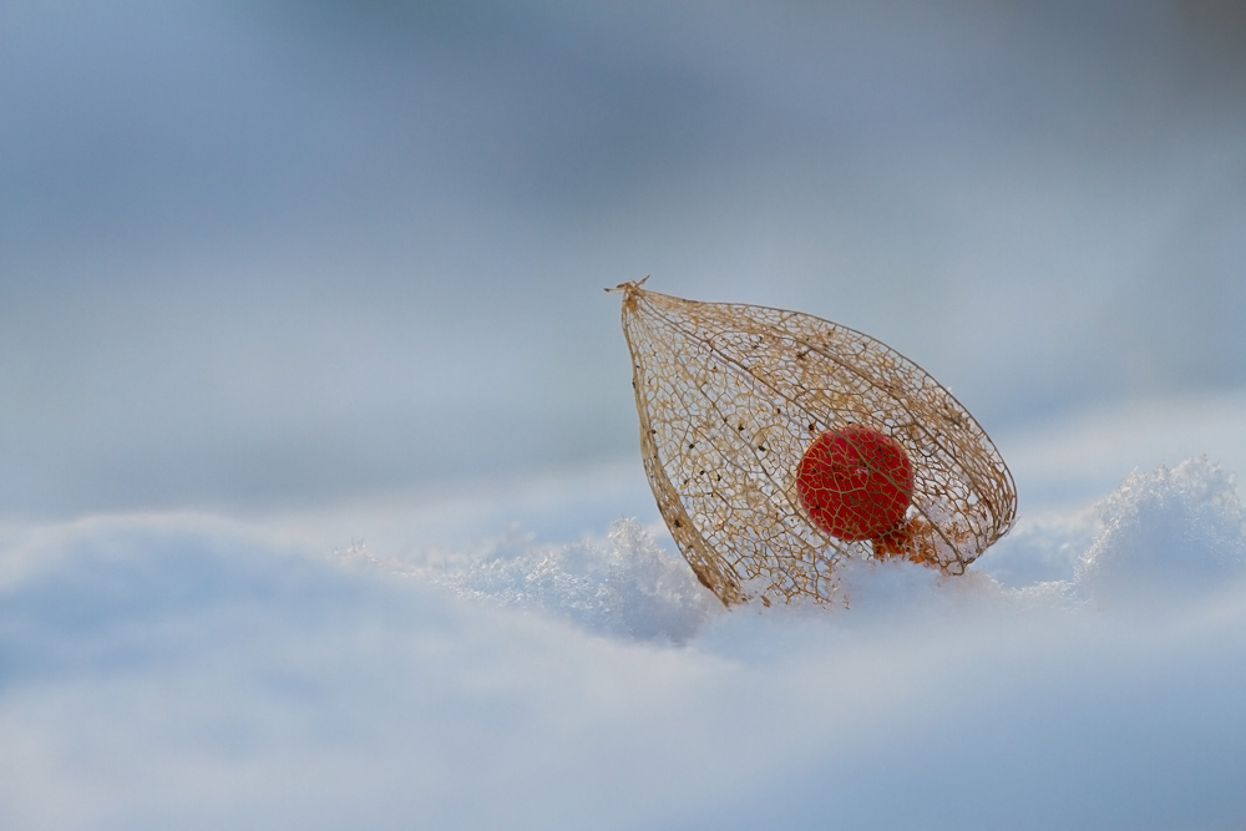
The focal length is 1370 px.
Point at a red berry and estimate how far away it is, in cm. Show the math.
Position in the image: (855, 482)
Opposite edges: (800, 461), (907, 503)
Apparent size = sqrt((907 - 800)^2 + (503 - 461)^2) = 115 px
Physical size ≈ 1.3 cm
Depth = focal length * physical size / apparent size = 1370 * 1.3 / 115 = 15.5 cm
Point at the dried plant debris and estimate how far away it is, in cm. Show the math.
Position in the image: (804, 449)
Opposite edges: (632, 366), (1002, 535)
Apparent size = sqrt((1002 - 632)^2 + (535 - 366)^2) = 407 px
Physical size ≈ 4.5 cm
Depth = focal length * physical size / apparent size = 1370 * 4.5 / 407 = 15.1 cm
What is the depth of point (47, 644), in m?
0.13
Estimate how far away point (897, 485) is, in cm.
14.8
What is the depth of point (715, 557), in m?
0.15
